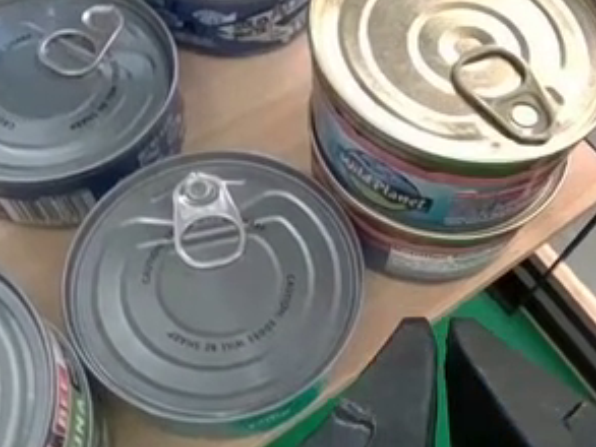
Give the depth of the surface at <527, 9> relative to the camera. Close to 0.183 meters.
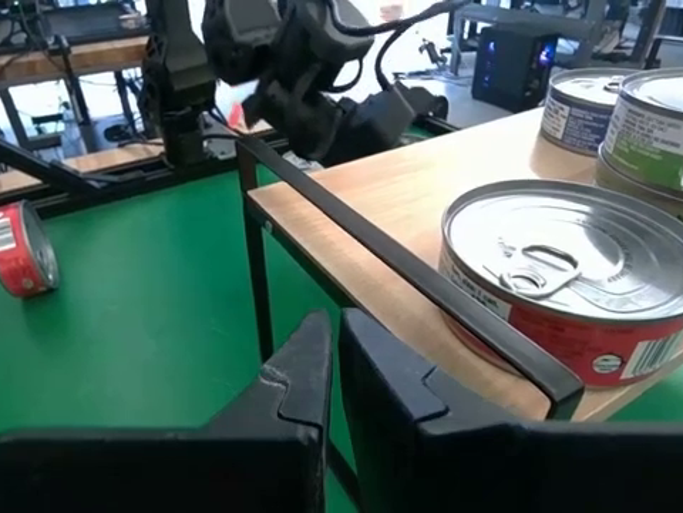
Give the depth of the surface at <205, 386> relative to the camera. Close to 0.331 meters.
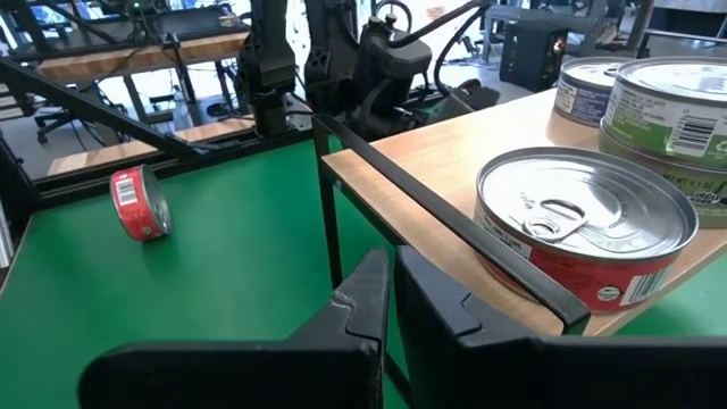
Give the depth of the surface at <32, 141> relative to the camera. Close to 2.555 meters.
